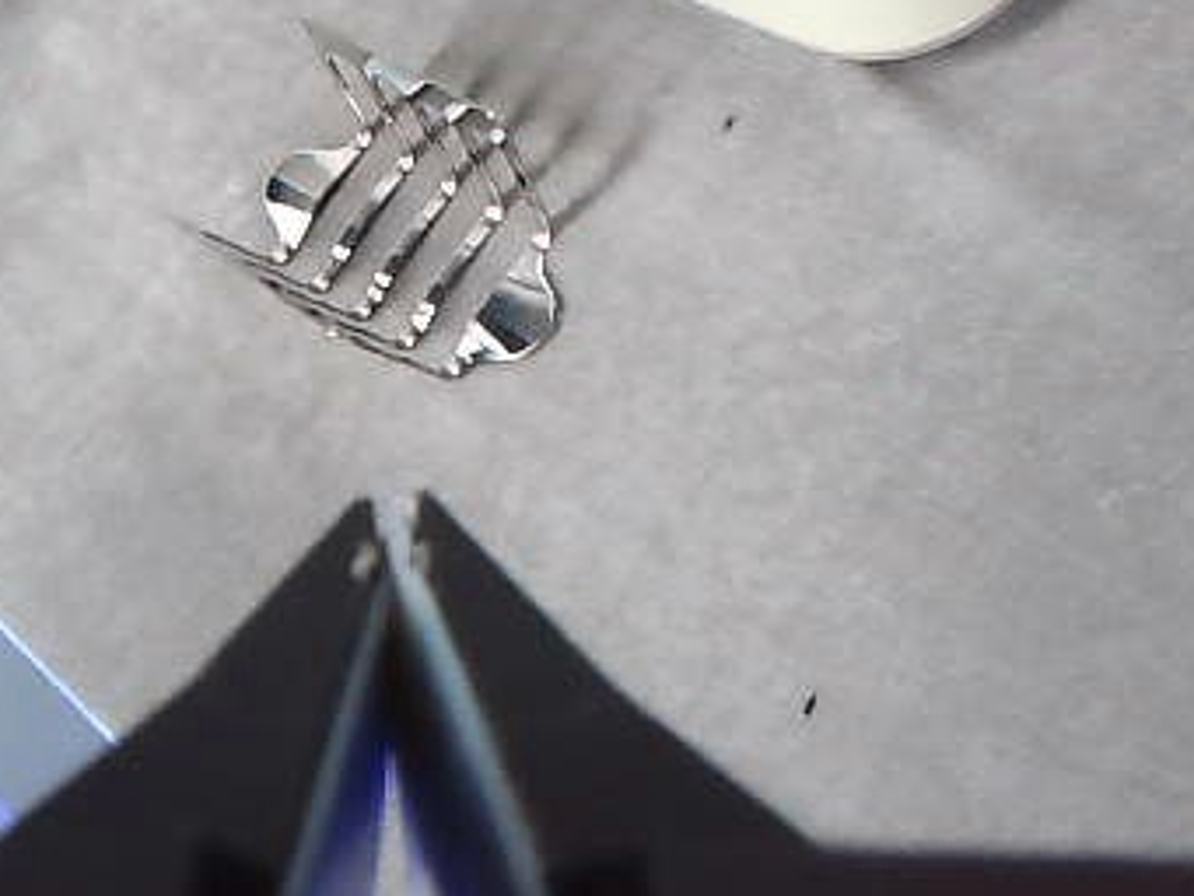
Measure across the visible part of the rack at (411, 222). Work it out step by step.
Physical size ≈ 8.5 cm
Opposite edges: (346, 339), (479, 105)
Apparent size = √((479 − 346)² + (339 − 105)²) = 269 px
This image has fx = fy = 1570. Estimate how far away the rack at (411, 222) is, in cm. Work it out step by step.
Distance from the camera = focal length × physical size ÷ apparent size = 1570 × 8.5 ÷ 269 = 49.6 cm
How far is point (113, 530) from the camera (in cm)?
49.8
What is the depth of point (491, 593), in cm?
11.0
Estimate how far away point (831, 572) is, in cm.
40.7
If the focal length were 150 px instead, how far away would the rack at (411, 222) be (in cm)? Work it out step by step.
Distance from the camera = focal length × physical size ÷ apparent size = 150 × 8.5 ÷ 269 = 4.7 cm
